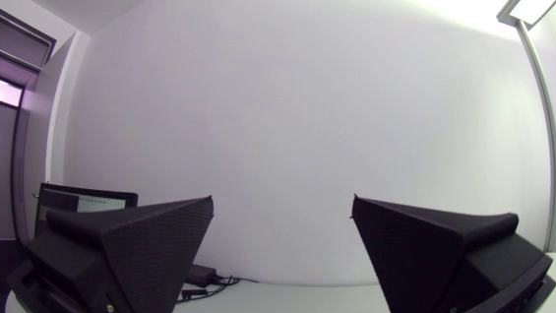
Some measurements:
**Question:** Please tell me the depth of point <111, 89> as seen from the camera. Tell me briefly.
**Answer:** Maybe 108.0 centimetres.

**Question:** Give me the range from the camera to point <130, 239>. Answer in a sentence.
**Answer:** It's 5.4 centimetres away.

**Question:** Could you work out the distance between point <397, 28> and point <212, 153>? Tell me briefly.
**Answer:** Around 96.9 centimetres.

